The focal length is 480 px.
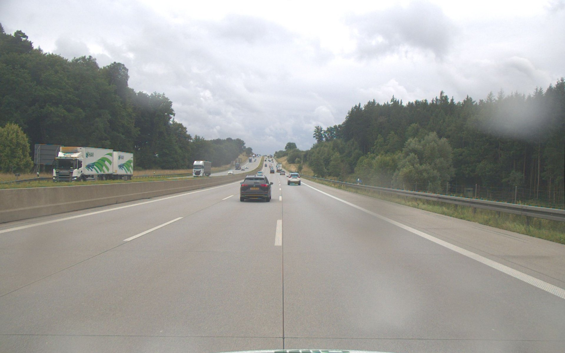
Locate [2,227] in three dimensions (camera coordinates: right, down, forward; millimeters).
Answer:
(-7851, 1427, 13093)

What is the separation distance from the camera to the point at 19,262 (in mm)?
8074

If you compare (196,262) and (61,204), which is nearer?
(196,262)

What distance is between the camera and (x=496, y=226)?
49.3ft

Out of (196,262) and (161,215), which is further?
(161,215)

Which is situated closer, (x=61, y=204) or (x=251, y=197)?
(x=61, y=204)

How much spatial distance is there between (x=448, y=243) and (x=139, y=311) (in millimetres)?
7898

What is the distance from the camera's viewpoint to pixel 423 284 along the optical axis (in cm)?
685

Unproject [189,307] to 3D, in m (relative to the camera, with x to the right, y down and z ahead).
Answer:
(-1.13, 1.48, 5.52)

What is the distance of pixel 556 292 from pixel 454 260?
2.42 m

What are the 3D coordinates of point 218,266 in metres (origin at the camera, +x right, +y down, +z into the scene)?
(-1.16, 1.49, 7.97)

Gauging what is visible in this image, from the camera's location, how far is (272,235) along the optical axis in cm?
1220

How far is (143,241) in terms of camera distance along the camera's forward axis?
10.9 metres

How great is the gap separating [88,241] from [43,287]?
4588 mm

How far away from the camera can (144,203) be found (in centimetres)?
2420

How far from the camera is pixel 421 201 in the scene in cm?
2396

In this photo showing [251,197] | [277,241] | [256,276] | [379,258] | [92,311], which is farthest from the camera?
[251,197]

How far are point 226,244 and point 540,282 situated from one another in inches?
242

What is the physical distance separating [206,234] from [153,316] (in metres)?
6.92

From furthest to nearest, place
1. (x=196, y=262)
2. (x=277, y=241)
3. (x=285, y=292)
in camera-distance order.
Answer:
(x=277, y=241) → (x=196, y=262) → (x=285, y=292)

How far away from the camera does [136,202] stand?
2501 cm

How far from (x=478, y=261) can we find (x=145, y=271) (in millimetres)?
5911

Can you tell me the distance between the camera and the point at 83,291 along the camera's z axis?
617 cm
